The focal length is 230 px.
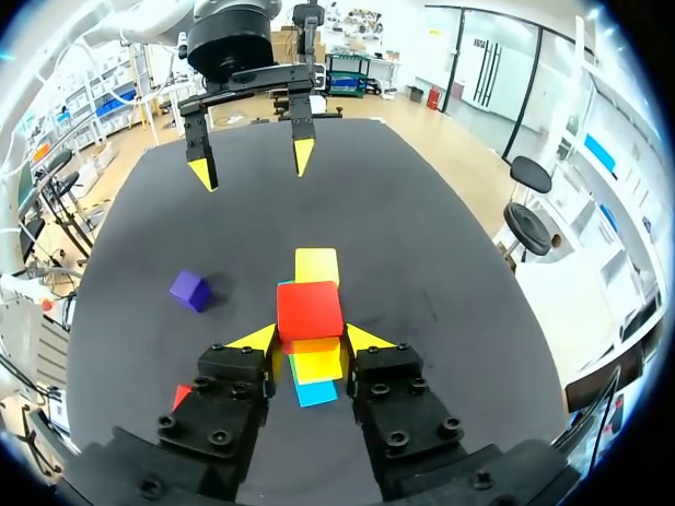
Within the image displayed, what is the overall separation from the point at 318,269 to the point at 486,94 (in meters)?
4.312

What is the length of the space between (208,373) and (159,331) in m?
0.201

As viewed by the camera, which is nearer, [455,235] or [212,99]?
[212,99]

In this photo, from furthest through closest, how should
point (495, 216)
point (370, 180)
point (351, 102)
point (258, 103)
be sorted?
1. point (351, 102)
2. point (258, 103)
3. point (495, 216)
4. point (370, 180)

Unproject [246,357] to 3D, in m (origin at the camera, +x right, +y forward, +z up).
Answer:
(-0.032, 0.072, -0.038)

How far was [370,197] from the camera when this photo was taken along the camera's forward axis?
0.356 meters

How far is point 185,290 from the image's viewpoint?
0.194 meters

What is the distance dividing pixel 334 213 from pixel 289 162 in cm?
15.6

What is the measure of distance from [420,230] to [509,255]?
0.994 m

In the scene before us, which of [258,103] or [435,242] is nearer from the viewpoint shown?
[435,242]

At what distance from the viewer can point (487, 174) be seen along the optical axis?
2134mm

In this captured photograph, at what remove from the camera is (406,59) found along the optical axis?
122.14 inches

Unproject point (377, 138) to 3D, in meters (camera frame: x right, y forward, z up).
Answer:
(0.101, 0.500, 0.273)

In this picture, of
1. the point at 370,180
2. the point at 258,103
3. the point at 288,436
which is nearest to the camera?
the point at 288,436

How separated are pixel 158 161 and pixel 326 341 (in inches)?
21.94

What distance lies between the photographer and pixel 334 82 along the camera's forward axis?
300.7cm

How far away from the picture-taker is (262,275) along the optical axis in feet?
0.825

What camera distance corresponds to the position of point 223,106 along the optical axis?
2.649 meters

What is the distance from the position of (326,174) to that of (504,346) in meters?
0.383

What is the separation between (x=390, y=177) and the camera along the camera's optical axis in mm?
398

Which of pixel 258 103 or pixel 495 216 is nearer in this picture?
pixel 495 216

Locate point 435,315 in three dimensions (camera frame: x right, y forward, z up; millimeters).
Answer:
(114, 243, -72)

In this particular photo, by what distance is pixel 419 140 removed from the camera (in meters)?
2.345
